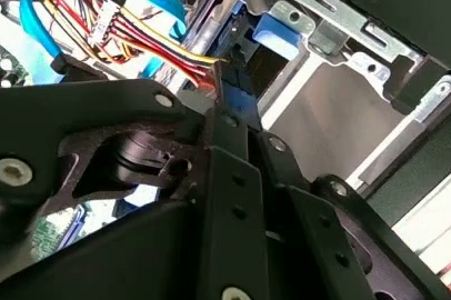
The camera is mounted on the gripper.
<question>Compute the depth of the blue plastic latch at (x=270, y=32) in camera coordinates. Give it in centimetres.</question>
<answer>15.2 cm</answer>
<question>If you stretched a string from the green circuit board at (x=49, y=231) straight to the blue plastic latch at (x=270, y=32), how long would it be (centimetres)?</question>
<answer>31.3 cm</answer>
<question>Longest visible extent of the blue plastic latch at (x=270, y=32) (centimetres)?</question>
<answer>1.7 cm</answer>
